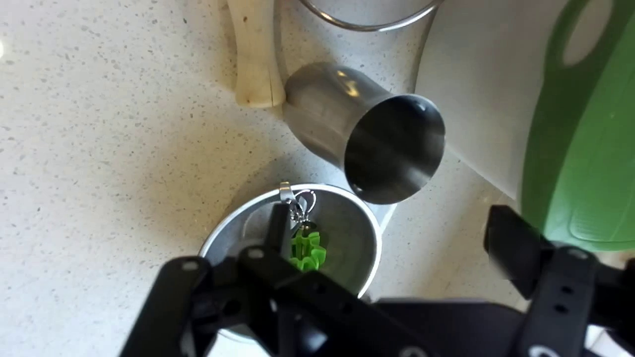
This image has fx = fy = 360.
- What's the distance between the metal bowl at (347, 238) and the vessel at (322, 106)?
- approximately 180 millimetres
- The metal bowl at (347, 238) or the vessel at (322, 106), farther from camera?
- the metal bowl
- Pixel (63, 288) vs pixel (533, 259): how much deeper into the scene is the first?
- approximately 242 millimetres
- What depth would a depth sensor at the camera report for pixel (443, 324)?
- approximately 88 millimetres
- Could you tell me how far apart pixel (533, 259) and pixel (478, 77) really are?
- approximately 222 millimetres
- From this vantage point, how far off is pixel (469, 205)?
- approximately 539 millimetres
